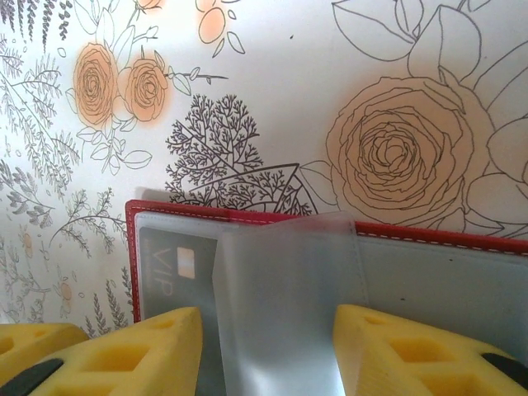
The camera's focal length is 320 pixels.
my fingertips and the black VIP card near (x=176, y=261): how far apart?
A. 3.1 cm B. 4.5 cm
B.
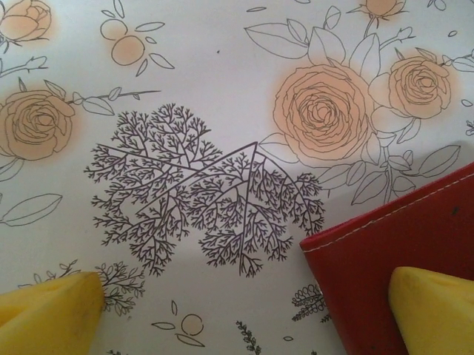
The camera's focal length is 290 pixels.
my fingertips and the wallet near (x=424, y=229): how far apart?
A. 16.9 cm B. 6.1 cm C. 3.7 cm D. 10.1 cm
B.
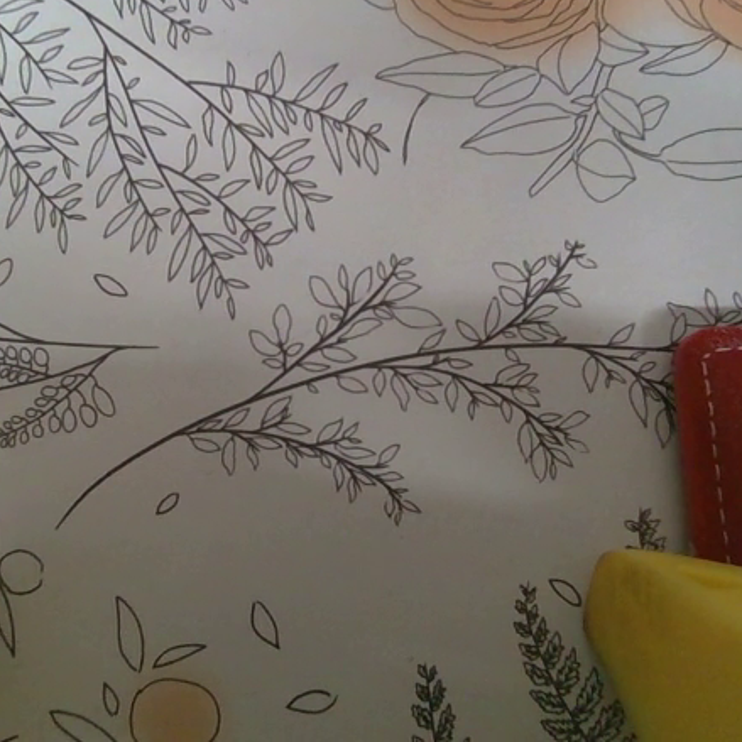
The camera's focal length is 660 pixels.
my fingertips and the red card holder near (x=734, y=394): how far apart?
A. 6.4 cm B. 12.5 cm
A.
